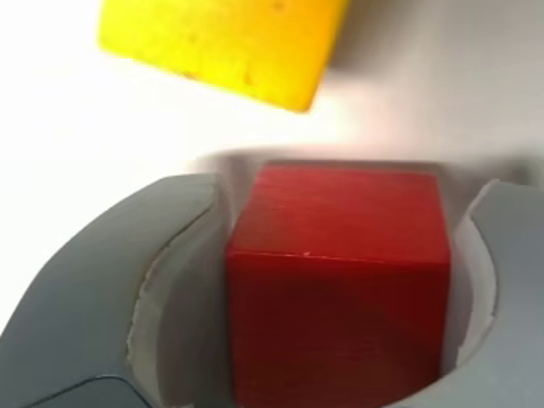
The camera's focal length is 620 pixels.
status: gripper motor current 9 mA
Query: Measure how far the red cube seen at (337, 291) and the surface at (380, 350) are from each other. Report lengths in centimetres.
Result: 1.4 centimetres
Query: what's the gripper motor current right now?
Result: 9 mA
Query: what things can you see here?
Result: a red block, a yellow block, gray gripper fingers
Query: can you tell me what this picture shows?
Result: a close-up of a red block between two gray gripper fingers, with a yellow block beyond it on a pale, shiny surface.
